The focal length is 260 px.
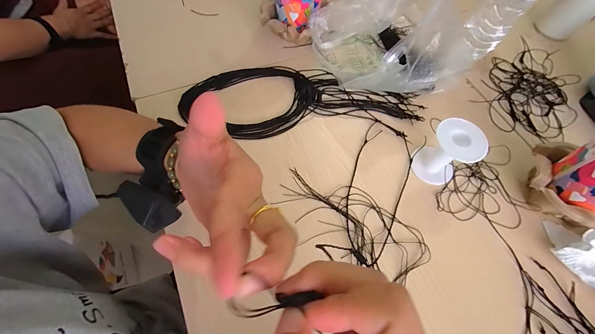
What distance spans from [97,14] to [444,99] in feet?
3.142

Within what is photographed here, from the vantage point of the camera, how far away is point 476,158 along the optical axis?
0.950ft

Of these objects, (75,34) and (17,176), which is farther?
(75,34)

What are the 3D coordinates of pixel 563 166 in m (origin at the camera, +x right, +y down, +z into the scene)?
(0.312, -0.001, 0.305)

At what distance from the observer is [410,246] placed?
0.302 meters

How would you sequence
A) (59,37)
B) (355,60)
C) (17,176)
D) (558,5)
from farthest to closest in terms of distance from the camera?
(59,37) → (558,5) → (355,60) → (17,176)

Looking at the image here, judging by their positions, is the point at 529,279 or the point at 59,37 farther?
the point at 59,37

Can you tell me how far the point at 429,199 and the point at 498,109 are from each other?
0.705ft

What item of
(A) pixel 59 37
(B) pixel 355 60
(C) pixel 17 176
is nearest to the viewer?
(C) pixel 17 176

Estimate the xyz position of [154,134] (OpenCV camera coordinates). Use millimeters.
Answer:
(-135, -31, 246)

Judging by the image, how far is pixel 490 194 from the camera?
34.2cm

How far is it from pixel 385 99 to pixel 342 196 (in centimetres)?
18.1

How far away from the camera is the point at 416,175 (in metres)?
0.345

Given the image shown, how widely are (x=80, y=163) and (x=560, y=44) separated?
806 mm

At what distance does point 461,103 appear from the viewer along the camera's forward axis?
0.412m

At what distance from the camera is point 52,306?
206 millimetres

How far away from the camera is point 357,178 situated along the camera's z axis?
33.8cm

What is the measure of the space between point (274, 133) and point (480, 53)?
1.304ft

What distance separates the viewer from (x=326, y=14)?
1.276 feet

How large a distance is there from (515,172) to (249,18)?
0.487m

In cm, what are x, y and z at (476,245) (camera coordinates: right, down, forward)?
(21.2, 9.3, 31.0)

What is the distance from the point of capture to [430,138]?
0.375 m
